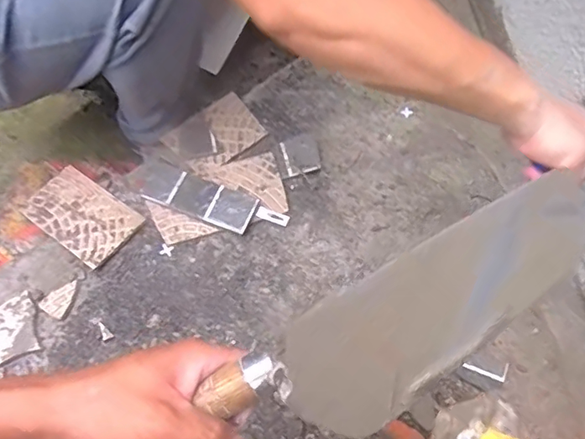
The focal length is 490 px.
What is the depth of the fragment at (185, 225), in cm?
70.0
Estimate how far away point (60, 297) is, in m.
0.65
